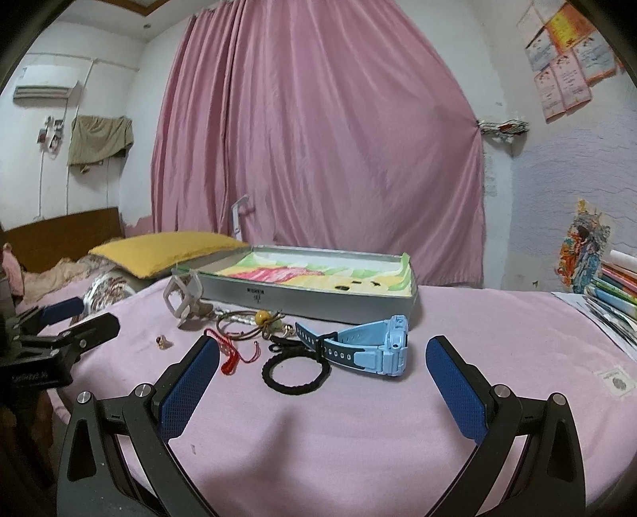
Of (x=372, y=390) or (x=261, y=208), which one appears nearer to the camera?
(x=372, y=390)

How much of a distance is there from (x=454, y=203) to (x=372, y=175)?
1.675 feet

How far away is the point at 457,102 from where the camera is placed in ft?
3.387

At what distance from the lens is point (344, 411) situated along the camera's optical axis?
14.8 centimetres

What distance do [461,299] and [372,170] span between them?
1.120 metres

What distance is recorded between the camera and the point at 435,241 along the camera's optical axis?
1.304 m

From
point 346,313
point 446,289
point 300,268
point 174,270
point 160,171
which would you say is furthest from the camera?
point 160,171

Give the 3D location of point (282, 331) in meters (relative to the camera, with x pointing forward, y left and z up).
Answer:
(0.251, 0.040, -0.066)

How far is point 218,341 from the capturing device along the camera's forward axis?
0.225 metres

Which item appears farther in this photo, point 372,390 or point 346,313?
point 346,313

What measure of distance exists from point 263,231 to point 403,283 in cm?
134.8

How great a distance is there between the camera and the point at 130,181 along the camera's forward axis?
1881mm

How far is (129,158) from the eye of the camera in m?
1.825

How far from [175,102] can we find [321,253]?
6.650ft

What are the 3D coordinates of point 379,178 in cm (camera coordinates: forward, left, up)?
(128.6, -33.1, 50.3)

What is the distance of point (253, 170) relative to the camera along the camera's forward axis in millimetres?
1502

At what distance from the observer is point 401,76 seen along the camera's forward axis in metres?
1.063

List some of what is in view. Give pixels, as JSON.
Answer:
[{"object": "watch", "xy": [374, 346]}, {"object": "black ring", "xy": [296, 372]}]
